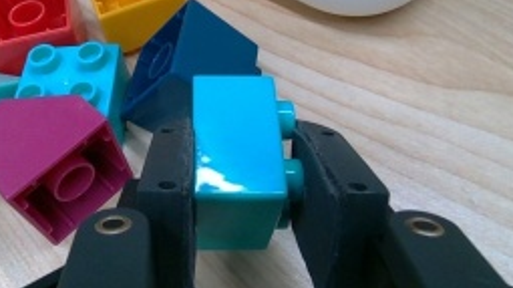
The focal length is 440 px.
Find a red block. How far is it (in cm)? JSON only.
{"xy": [29, 9], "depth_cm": 15.8}
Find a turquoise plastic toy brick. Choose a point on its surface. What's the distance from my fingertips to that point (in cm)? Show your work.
Where the fingertips would meet: at (242, 176), depth ~ 11.2 cm
Turquoise plastic toy brick: at (83, 71), depth ~ 14.0 cm
Forward = object depth - fingertip depth = 14.0 - 11.2 = 2.8 cm
Right of the fingertips ~ -4.9 cm
Down from the fingertips ~ -3.1 cm
Total distance = sqrt(forward**2 + right**2 + down**2) = sqrt(2.8**2 + (-4.9)**2 + (-3.1)**2) = 6.4 cm
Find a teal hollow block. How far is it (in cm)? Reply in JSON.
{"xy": [248, 180], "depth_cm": 8.9}
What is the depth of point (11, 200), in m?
0.10
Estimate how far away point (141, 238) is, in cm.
6.9
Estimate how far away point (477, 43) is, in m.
0.16
